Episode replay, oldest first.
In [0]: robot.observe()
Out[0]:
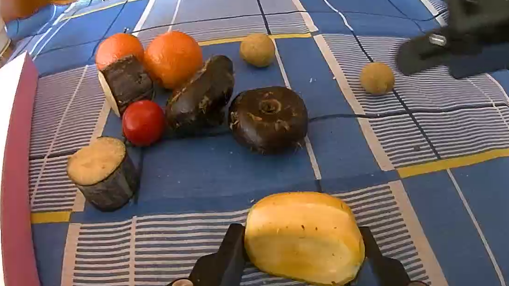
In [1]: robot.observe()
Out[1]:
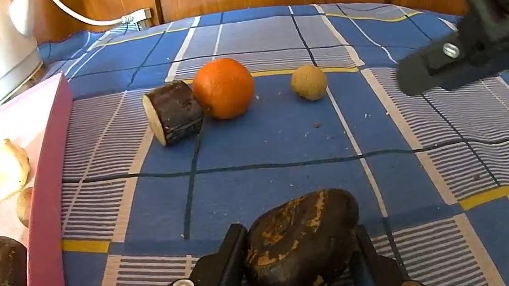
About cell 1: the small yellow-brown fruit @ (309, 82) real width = 0.027 metres
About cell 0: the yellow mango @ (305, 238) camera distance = 0.099 metres
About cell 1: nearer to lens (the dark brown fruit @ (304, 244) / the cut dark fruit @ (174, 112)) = The dark brown fruit
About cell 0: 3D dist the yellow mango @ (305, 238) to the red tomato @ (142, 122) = 0.109 metres
